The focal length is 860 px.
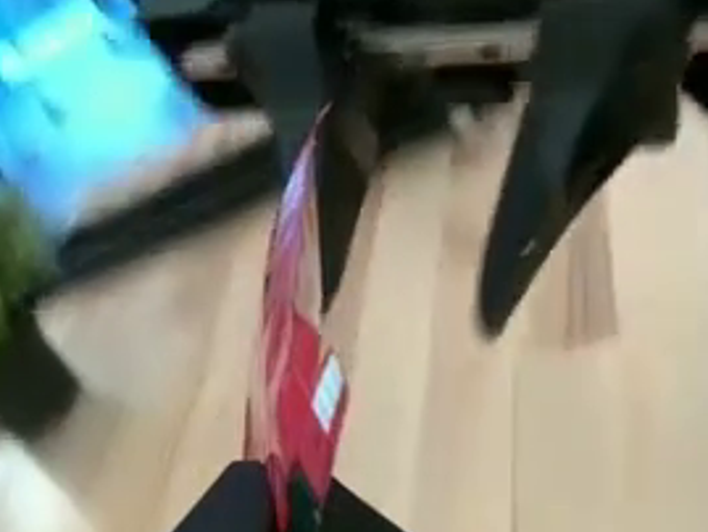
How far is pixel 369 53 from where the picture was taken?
24.5 centimetres

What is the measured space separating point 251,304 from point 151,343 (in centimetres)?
9.0

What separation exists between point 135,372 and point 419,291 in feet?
0.710

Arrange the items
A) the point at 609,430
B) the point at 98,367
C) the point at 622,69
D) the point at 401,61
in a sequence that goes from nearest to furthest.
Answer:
the point at 622,69 < the point at 401,61 < the point at 609,430 < the point at 98,367

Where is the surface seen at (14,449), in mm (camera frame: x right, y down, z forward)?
(-249, 133, 587)

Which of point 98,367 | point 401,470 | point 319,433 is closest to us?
point 319,433

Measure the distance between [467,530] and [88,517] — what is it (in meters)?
0.247

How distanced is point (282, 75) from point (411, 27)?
3.9 centimetres

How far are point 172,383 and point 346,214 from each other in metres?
0.340

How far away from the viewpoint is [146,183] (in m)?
0.769

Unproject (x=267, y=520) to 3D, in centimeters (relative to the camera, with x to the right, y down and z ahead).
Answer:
(-0.9, 2.6, 8.5)

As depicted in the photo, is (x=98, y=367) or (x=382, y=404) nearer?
(x=382, y=404)

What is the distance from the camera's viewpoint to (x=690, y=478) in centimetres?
31.3

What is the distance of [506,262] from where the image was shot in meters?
0.199

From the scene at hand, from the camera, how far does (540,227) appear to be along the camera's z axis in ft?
0.647

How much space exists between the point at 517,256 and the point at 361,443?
229 millimetres

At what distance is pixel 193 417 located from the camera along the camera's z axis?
0.496 m

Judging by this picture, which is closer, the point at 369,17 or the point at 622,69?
the point at 622,69

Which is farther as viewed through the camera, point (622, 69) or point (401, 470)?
point (401, 470)

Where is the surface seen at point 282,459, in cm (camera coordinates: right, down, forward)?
(-0.8, 2.1, 9.3)

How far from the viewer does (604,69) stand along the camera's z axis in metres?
0.198

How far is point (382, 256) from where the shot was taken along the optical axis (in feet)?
1.671

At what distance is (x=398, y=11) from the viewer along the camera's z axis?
23.9 centimetres
